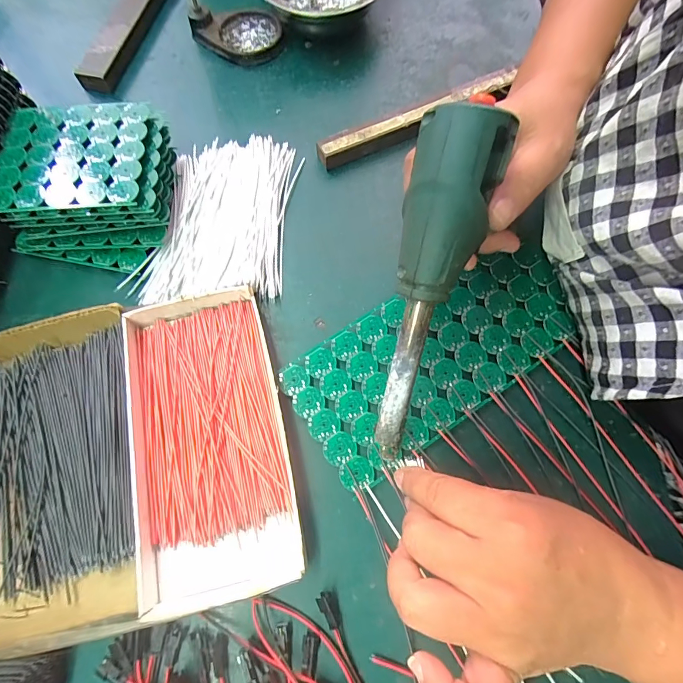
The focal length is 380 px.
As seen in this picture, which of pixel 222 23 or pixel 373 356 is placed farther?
pixel 222 23

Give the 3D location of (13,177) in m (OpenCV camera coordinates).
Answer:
(-0.237, -0.118, 0.273)

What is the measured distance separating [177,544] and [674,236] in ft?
1.002

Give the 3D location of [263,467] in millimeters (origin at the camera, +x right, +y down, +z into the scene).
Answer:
(-48, 78, 233)

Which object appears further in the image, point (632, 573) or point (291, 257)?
point (291, 257)

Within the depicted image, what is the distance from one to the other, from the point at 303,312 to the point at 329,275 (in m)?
0.037

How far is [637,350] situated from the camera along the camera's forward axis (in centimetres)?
20.1

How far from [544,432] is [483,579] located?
126mm

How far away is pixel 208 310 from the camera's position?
280 millimetres

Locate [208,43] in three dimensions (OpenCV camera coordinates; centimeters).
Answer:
(-13.1, -29.0, 37.5)

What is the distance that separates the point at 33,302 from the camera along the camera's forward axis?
29.1cm

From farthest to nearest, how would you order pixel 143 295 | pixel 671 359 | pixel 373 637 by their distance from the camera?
pixel 143 295 → pixel 373 637 → pixel 671 359

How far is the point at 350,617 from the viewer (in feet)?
0.724

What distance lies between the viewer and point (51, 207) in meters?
0.269

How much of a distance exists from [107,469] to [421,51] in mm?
441

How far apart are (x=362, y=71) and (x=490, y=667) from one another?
17.55 inches

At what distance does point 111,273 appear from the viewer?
0.295m

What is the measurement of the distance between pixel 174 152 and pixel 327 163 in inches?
5.11

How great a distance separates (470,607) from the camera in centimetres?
16.3

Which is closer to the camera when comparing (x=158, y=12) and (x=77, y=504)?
(x=77, y=504)

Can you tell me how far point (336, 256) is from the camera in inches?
12.20

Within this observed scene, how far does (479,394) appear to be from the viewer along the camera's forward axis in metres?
0.259

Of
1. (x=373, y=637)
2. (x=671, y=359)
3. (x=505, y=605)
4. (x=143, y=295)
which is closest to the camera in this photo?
(x=505, y=605)
